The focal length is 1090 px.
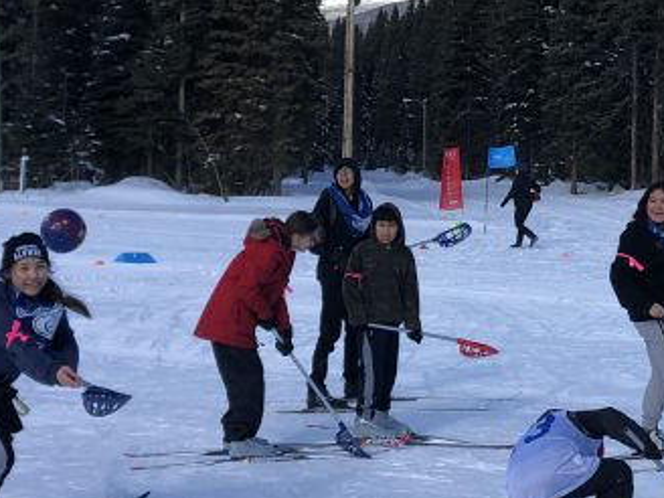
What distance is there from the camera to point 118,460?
303 inches

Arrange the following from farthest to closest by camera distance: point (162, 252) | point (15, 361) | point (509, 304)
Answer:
point (162, 252) > point (509, 304) > point (15, 361)

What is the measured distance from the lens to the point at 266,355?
11.7 m

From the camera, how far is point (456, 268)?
1836cm

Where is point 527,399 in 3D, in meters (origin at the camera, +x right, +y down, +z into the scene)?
(1.68, 1.29, 9.43)

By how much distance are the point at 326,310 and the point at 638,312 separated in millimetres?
3151

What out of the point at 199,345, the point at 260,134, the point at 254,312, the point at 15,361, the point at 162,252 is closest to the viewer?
the point at 15,361

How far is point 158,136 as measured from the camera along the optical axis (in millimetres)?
45705

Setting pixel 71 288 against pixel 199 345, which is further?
pixel 71 288

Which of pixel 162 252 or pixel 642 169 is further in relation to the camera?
pixel 642 169

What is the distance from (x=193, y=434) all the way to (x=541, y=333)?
5439mm

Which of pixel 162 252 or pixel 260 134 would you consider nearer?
pixel 162 252

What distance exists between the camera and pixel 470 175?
6510 centimetres

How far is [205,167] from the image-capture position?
43.1 metres

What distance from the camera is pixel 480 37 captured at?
5987cm

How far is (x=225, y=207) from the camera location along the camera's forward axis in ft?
104

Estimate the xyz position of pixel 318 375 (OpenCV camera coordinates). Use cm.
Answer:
(-9, 103, 932)

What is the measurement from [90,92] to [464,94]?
22726mm

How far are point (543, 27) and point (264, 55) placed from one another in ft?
50.7

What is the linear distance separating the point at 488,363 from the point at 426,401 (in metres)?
1.79

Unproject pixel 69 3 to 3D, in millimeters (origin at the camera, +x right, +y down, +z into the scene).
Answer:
(-10232, -9717, 44100)

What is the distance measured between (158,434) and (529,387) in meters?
3.35

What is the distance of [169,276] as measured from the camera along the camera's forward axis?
1696 cm
